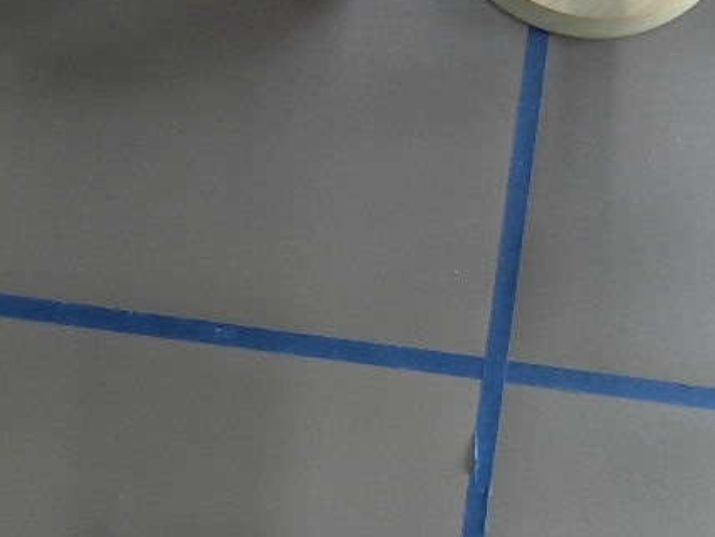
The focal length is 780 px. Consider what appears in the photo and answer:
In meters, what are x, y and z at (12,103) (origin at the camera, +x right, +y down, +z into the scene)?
(-0.148, -0.071, 0.343)

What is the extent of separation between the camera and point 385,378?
33.9 cm

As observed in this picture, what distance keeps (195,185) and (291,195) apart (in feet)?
0.14

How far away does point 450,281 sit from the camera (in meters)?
0.34

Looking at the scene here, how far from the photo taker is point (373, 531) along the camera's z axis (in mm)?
334

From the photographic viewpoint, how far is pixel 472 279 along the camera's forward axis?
13.47 inches

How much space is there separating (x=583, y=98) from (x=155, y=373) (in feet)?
0.74

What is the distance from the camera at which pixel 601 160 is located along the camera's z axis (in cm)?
34.7

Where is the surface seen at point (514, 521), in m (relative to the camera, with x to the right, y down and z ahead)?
(0.069, 0.110, 0.336)

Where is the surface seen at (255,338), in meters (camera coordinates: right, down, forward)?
(-0.044, 0.030, 0.339)

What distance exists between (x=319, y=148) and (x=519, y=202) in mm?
92

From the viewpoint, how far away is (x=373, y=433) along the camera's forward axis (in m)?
0.34

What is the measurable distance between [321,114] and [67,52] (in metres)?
0.11

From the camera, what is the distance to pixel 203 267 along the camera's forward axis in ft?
1.12

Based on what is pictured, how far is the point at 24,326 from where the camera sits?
0.34 m

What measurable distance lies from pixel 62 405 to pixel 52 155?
4.21 inches

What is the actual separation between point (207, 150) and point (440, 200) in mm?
105

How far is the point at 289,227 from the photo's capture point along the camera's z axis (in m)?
0.34
